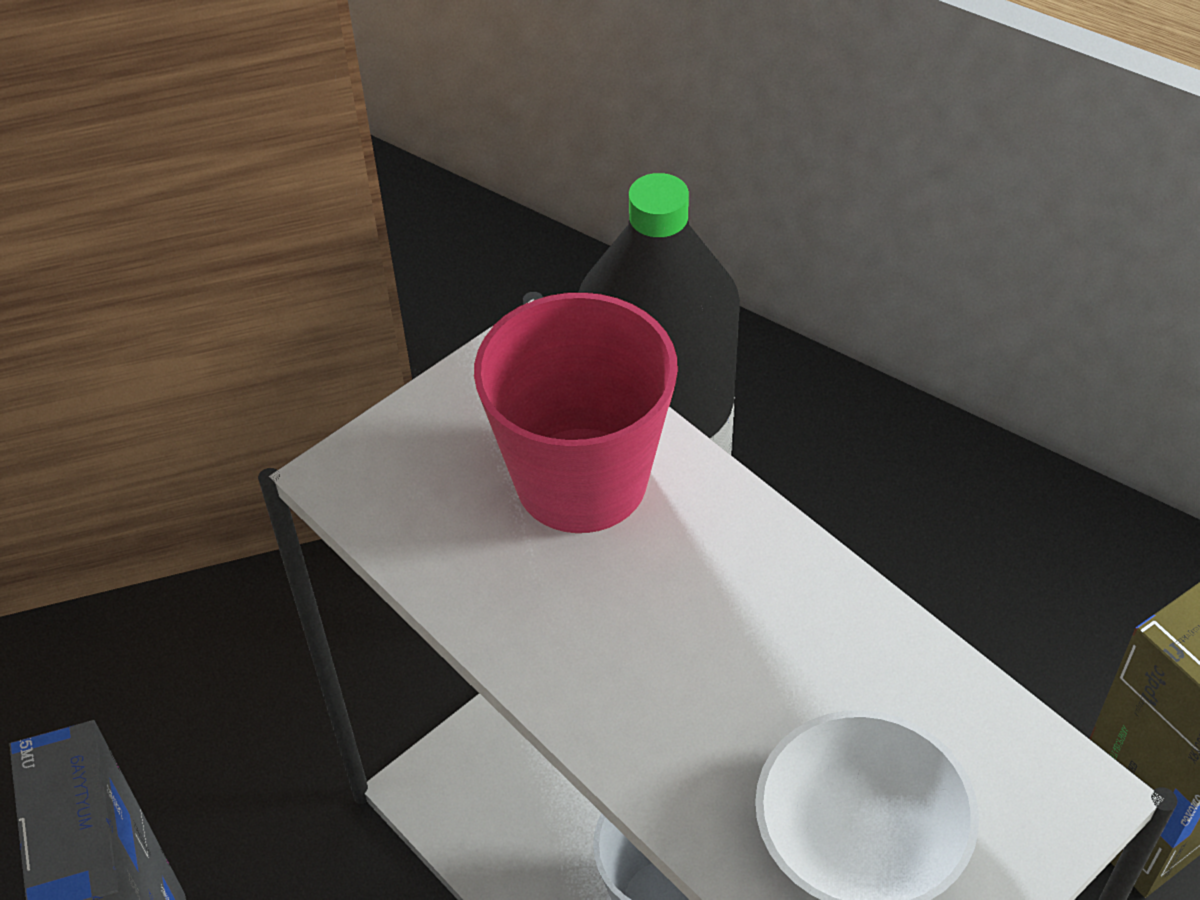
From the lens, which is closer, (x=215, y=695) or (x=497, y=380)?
(x=497, y=380)

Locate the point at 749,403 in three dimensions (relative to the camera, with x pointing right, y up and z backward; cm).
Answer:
(10.4, 3.2, -116.4)

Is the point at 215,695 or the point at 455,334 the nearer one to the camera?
the point at 215,695

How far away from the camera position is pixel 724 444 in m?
0.968

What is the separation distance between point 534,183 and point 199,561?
0.397 m

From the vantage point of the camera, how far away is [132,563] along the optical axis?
106.6 centimetres

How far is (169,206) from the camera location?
85.8 centimetres

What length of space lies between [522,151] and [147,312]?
0.426m

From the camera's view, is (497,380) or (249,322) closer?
(497,380)

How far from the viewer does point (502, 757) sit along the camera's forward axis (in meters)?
0.986

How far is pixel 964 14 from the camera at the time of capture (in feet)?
3.089

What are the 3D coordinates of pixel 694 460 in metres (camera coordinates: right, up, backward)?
(0.042, -0.005, -0.745)

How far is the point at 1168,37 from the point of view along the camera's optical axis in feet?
8.130

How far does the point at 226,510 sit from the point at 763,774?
52.2cm

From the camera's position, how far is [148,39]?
2.562 feet

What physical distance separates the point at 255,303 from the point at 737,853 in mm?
448

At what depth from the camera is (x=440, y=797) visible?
38.23 inches

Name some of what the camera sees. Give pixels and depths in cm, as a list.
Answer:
- cup (577, 395): 73.9 cm
